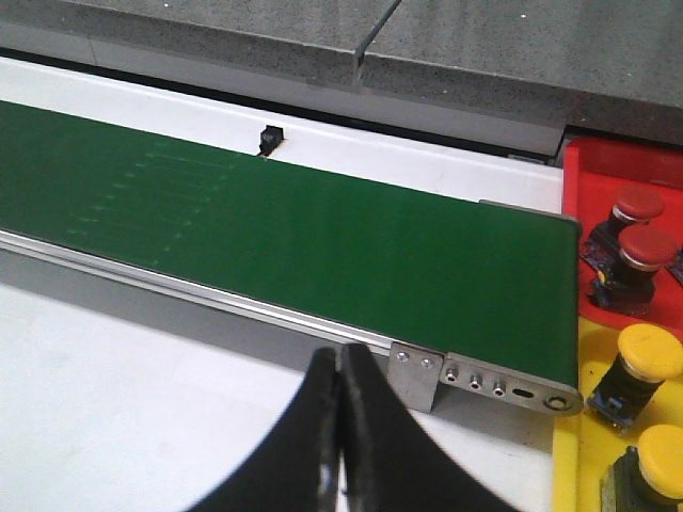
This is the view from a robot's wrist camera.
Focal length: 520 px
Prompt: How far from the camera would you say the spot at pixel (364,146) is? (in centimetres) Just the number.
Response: 59.3

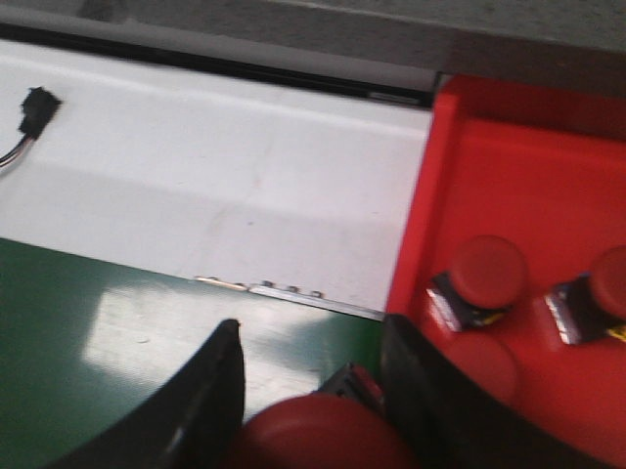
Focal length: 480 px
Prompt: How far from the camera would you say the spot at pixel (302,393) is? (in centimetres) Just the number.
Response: 23.6

